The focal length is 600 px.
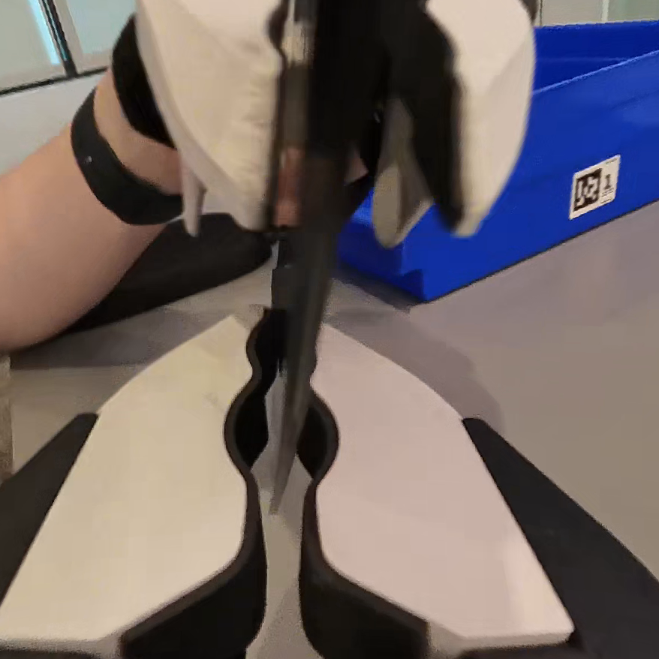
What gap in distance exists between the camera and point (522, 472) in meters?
0.09

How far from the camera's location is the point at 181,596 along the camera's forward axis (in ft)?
0.22

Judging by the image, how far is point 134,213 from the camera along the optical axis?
28.1cm

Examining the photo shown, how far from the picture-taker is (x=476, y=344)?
31.5 cm

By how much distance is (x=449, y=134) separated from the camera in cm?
9.8

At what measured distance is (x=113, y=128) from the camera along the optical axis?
0.808 feet

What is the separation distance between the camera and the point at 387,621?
0.217 ft

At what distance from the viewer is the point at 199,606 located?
0.07m

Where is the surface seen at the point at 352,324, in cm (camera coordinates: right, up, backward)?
(1.1, 0.2, -35.4)

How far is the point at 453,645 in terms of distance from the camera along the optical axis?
64mm

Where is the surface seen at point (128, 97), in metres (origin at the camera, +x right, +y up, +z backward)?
(-0.068, 0.077, -0.201)

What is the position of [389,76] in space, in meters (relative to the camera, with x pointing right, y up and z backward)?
(0.012, 0.051, -0.127)
